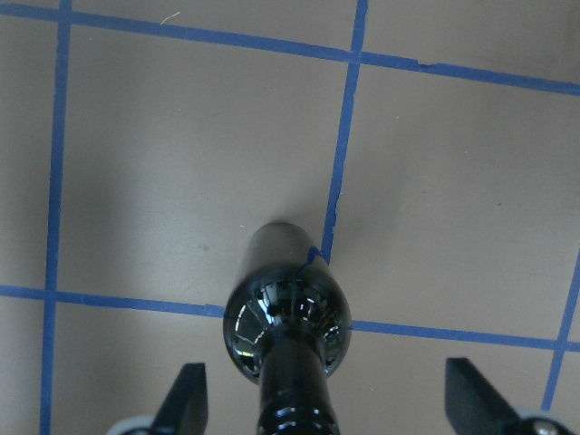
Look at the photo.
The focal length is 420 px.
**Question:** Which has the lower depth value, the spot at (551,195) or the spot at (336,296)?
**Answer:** The spot at (336,296) is the nearer one.

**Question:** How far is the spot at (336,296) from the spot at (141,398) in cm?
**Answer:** It comes to 27.0 centimeters.

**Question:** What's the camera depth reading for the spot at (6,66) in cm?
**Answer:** That's 34.2 centimeters.

